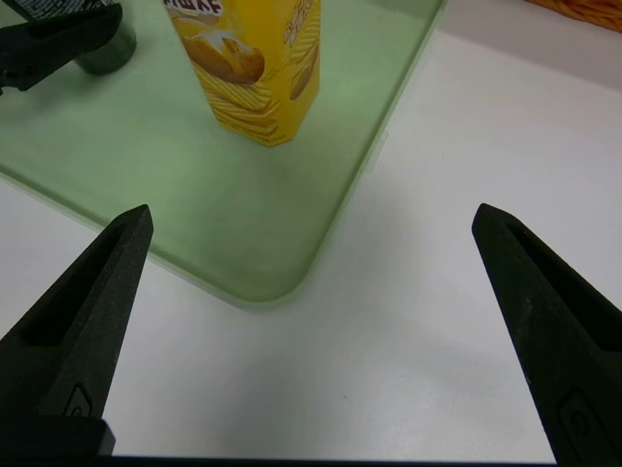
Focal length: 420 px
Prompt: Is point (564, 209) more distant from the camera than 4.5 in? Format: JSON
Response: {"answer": true}

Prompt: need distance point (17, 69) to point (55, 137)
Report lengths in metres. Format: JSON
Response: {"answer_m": 0.065}

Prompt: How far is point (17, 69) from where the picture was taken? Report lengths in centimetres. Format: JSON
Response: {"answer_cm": 22.5}

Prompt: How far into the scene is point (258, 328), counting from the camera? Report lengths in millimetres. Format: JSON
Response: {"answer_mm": 251}

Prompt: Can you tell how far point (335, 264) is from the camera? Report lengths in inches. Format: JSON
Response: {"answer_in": 10.2}

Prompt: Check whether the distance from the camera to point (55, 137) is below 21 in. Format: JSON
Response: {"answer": true}

